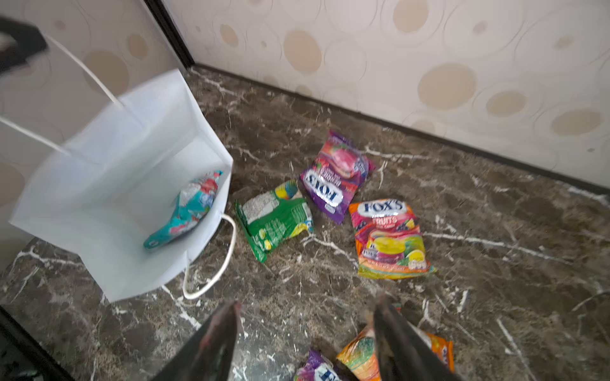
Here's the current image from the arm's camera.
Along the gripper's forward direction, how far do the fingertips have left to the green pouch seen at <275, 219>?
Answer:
around 0.283 meters
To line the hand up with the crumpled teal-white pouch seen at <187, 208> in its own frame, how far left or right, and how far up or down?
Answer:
left: 0.174 meters; down: 0.077 meters
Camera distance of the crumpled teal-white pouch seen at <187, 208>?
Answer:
around 0.315 meters
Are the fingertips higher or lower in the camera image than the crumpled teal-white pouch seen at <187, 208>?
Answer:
lower
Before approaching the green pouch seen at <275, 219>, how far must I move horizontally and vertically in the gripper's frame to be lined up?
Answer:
left: 0.058 meters; down: 0.147 meters
